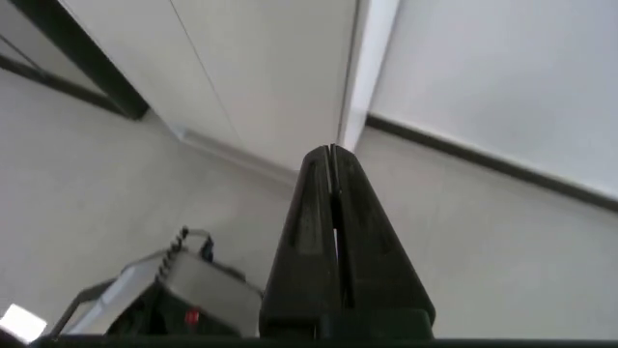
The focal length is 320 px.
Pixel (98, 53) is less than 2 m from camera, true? yes
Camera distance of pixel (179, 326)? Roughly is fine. The camera is 72 cm from pixel (179, 326).
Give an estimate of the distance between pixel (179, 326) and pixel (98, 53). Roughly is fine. That's roughly 81 cm.
